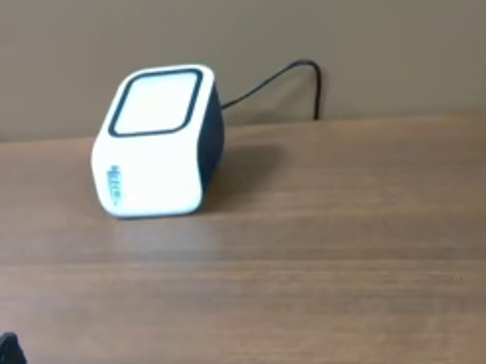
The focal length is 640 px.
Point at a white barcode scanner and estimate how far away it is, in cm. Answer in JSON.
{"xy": [162, 136], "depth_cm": 50.5}
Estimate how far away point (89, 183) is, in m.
0.590
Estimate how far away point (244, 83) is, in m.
0.650
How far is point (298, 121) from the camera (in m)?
0.658
